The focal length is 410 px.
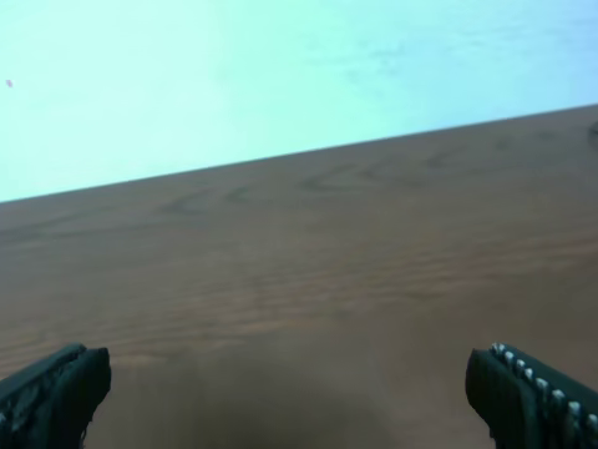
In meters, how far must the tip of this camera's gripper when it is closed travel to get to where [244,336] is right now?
0.300

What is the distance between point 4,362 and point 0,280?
0.432 feet

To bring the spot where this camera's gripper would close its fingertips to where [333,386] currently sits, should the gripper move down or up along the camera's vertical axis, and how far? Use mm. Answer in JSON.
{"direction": "down", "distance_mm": 101}

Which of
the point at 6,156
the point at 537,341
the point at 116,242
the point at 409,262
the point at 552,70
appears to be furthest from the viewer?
the point at 552,70

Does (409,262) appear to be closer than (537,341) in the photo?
No

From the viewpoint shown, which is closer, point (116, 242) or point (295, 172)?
point (116, 242)

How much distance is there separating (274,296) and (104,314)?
0.176m

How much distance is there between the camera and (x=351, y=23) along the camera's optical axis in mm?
583

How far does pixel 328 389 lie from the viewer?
1.101 ft

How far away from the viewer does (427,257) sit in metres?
0.459

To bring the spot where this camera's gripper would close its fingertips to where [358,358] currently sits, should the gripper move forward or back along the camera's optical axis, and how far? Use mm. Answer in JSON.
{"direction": "forward", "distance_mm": 262}

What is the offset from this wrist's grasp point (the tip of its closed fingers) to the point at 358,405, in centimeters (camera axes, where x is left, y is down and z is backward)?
(-5.0, 11.1, -22.8)

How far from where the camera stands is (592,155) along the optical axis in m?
0.627

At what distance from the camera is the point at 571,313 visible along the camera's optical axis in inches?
15.26

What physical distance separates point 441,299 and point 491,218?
0.165 meters

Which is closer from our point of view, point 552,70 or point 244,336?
point 244,336

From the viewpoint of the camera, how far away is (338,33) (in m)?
0.586

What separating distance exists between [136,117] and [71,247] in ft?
0.674

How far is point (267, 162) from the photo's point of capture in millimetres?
657

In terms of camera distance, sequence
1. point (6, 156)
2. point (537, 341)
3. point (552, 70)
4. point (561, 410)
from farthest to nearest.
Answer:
point (552, 70) → point (6, 156) → point (537, 341) → point (561, 410)

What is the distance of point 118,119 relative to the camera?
574 mm

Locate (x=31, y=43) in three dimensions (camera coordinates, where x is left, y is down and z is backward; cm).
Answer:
(33.7, -22.9, -49.9)

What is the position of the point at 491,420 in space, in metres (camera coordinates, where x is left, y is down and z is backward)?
(-0.046, 0.047, -0.096)

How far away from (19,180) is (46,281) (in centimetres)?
22.2

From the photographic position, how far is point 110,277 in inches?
17.88

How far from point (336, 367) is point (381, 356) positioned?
42 millimetres

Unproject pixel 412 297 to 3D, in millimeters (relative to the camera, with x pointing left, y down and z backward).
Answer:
(-115, 74, -413)
